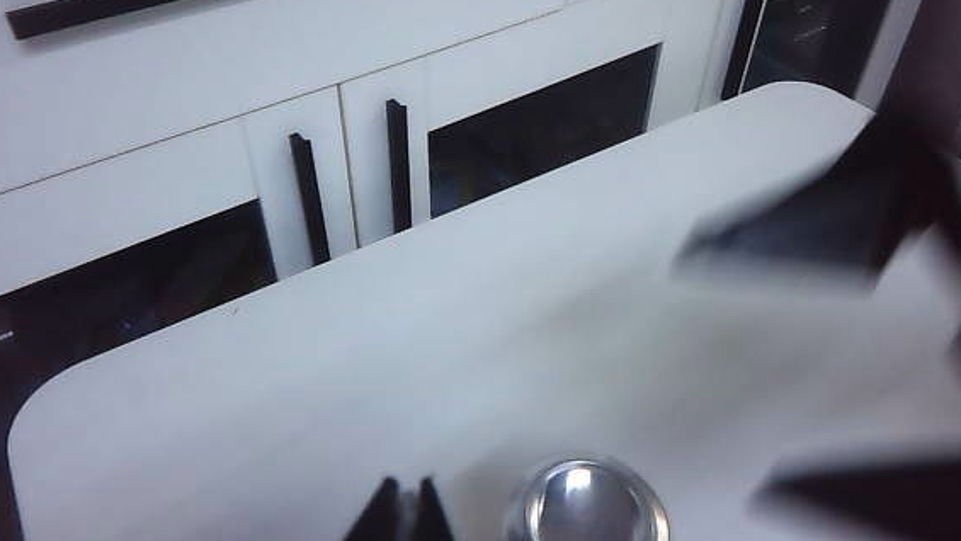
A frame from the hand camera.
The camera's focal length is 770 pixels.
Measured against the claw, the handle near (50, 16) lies left.
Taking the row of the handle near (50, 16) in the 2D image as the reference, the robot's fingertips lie below it.
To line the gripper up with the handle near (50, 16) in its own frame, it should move 8.0 in left and 1.0 in down.
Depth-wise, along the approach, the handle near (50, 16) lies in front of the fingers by 12.0 in.
